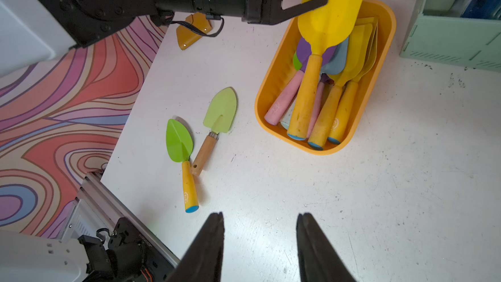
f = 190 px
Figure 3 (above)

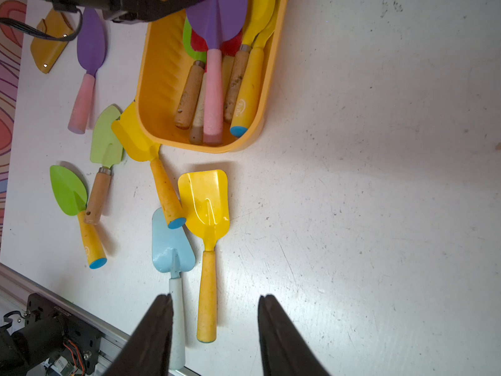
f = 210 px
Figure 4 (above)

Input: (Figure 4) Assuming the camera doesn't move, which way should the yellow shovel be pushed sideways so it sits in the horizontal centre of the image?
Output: right
